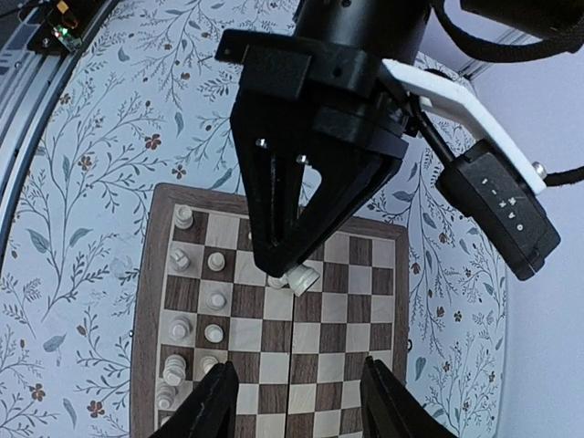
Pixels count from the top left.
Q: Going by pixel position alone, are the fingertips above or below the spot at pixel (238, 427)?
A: The fingertips appear above the spot at pixel (238, 427) in the shot.
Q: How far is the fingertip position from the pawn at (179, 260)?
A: It's 7.6 inches.
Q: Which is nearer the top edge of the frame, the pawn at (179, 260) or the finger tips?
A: The pawn at (179, 260) is nearer the top of the frame than the finger tips.
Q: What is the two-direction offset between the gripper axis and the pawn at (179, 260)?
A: Move 3.9 inches left and 2.2 inches down.
